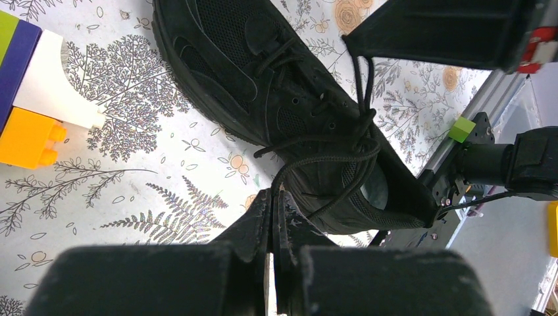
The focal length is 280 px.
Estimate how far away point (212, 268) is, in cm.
3.2
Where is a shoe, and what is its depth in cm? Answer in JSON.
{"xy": [254, 80], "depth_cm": 19.1}
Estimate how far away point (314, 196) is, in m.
0.246
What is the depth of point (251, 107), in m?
0.199
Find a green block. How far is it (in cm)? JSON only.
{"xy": [462, 128], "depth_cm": 43.0}
